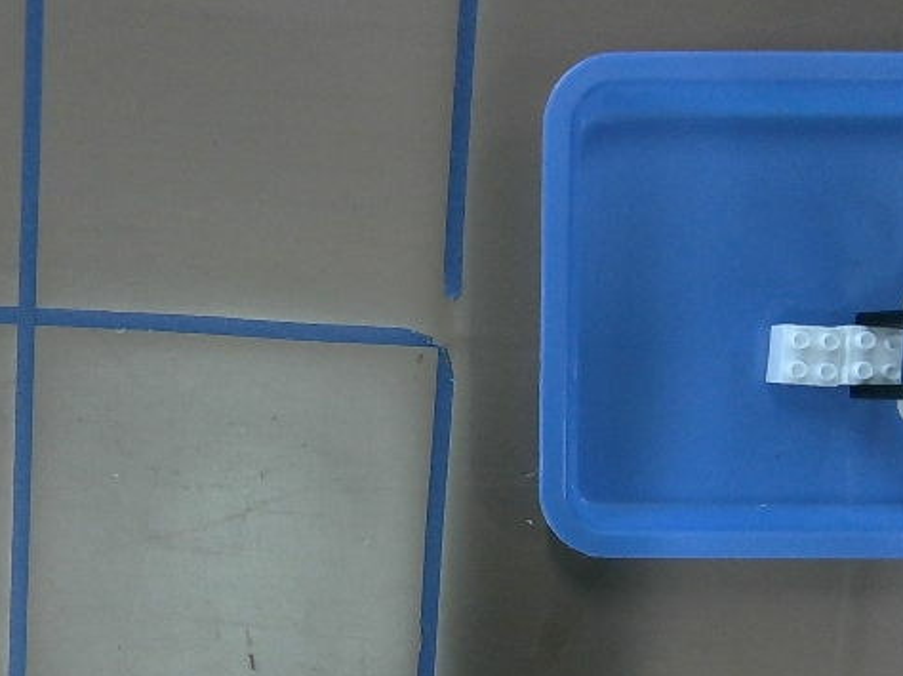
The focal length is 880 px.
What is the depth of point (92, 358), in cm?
50.7
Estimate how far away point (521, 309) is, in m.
0.499
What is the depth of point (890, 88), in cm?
46.5
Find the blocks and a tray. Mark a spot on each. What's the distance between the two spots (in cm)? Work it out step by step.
Blocks: pixel (833, 355), depth ≈ 47.6 cm
Tray: pixel (753, 534), depth ≈ 47.6 cm
Difference across the image ≈ 10.6 cm
Depth difference = 47.6 - 47.6 = 0.0 cm
Straight-line distance = √(difference across the image² + depth difference²) = √(10.6² + 0.0²) = 10.6 cm
